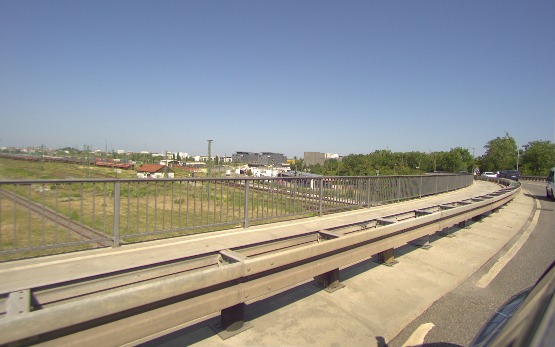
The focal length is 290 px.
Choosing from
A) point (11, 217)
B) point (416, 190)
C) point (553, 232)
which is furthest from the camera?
point (11, 217)

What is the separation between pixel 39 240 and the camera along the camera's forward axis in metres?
31.4

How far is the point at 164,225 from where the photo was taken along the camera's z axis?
1599 inches

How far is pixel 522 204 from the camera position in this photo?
39.2ft

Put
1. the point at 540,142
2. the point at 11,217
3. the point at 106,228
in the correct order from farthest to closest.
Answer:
the point at 540,142 → the point at 11,217 → the point at 106,228

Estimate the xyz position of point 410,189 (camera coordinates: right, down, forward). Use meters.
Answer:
(5.40, 0.72, 11.30)

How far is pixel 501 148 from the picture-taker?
7599 centimetres

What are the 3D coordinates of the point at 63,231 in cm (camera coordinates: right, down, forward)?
(-2657, 745, 3627)

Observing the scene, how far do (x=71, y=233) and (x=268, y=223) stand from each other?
25.7 meters

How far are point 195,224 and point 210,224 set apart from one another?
213 cm

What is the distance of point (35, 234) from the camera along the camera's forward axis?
33.6m

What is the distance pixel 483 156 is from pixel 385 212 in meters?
87.1

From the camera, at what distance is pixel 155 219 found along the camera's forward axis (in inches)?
1771

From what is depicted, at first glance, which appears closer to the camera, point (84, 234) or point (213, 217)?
point (84, 234)

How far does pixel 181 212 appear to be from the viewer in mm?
51279

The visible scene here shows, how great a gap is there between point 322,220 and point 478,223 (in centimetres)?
4281

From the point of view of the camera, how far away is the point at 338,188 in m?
7.83

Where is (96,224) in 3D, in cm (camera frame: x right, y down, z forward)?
(-2526, 742, 4081)

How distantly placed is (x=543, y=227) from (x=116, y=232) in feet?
132

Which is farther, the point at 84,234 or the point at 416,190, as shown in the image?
the point at 84,234

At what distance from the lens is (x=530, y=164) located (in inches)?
2438

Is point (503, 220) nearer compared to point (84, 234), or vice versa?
point (503, 220)

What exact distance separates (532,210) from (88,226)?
46.8 m
